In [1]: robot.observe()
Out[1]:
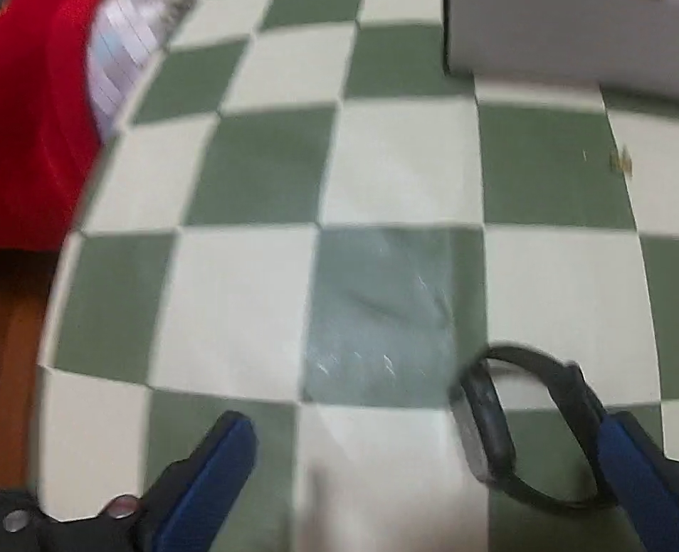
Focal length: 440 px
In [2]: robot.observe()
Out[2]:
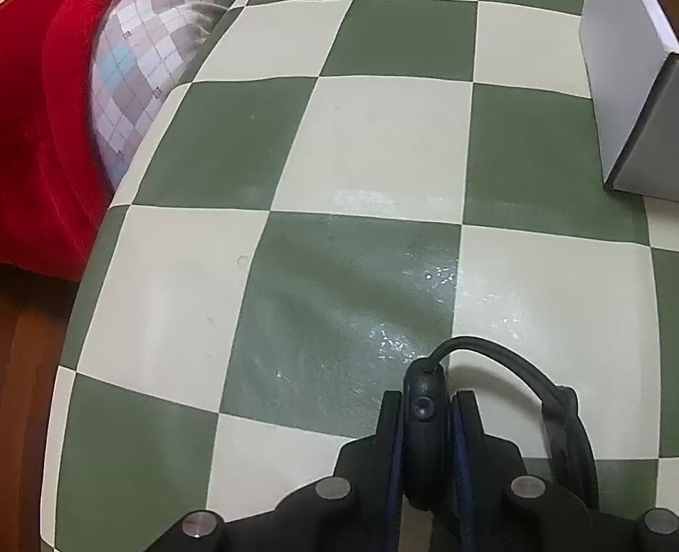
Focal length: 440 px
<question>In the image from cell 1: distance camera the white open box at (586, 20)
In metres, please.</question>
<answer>0.169 meters</answer>
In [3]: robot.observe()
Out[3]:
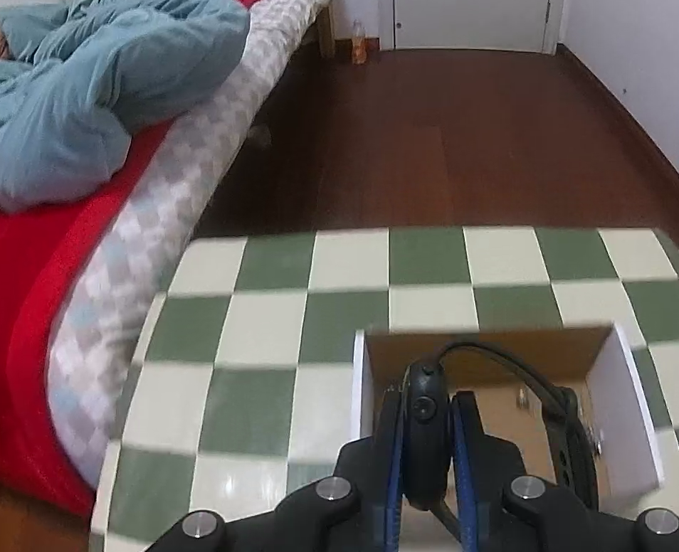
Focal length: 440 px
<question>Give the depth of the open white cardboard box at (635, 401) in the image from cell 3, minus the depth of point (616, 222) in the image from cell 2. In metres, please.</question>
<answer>0.075 meters</answer>
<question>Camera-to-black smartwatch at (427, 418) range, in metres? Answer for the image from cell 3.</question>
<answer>0.100 meters</answer>
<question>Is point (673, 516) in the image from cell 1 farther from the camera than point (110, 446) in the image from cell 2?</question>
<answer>no</answer>
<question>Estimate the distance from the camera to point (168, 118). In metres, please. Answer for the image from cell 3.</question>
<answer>0.633 meters</answer>
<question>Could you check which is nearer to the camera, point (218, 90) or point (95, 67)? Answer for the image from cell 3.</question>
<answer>point (95, 67)</answer>
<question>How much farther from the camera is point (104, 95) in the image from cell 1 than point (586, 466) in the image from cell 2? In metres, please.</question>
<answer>0.237 meters</answer>
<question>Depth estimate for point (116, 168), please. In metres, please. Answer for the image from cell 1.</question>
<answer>0.249 meters</answer>
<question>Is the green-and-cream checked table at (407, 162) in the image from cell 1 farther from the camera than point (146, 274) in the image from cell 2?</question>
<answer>yes</answer>
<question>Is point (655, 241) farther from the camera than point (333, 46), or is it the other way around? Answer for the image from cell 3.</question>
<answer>point (333, 46)</answer>
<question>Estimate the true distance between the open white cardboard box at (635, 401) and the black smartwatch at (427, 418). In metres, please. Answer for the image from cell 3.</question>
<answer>0.203 meters</answer>
